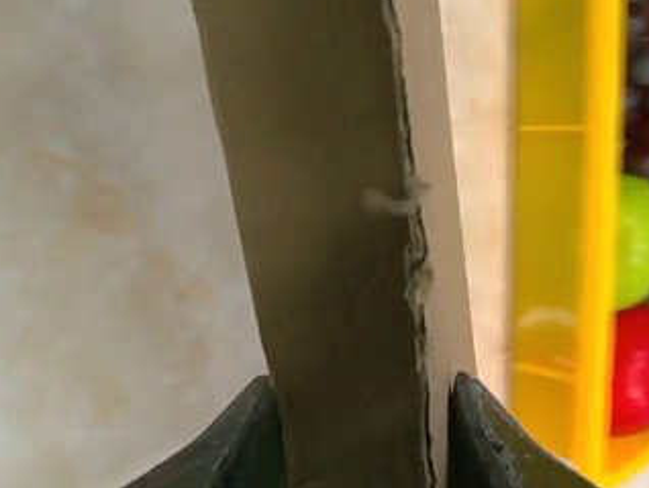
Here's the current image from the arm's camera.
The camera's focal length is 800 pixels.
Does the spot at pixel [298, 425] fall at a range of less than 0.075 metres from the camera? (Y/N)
N

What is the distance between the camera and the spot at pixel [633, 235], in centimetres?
Its depth is about 38.4 centimetres.

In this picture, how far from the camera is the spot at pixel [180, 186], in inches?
Close to 11.3 inches.

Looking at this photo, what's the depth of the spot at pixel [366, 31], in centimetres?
I'd say 11.1 centimetres.

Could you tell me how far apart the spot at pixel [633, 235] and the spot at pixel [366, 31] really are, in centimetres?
Looks like 31.1 centimetres.

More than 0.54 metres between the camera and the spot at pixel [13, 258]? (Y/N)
N

